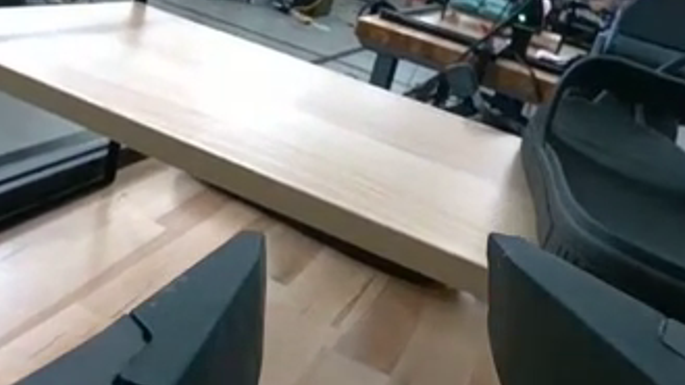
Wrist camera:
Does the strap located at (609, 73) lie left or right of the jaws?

I'm going with right.

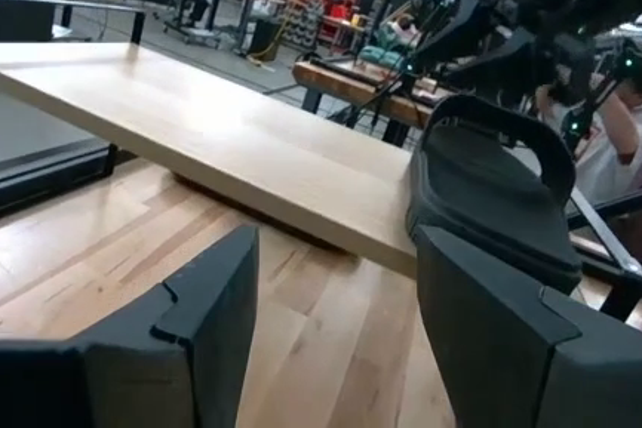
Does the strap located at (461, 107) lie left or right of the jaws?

I'm going with right.

